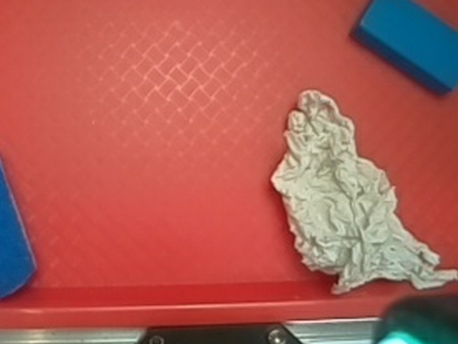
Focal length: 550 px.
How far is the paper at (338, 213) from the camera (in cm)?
29.2
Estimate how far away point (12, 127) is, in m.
0.297
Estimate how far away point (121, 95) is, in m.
0.297
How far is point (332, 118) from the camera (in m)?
0.288
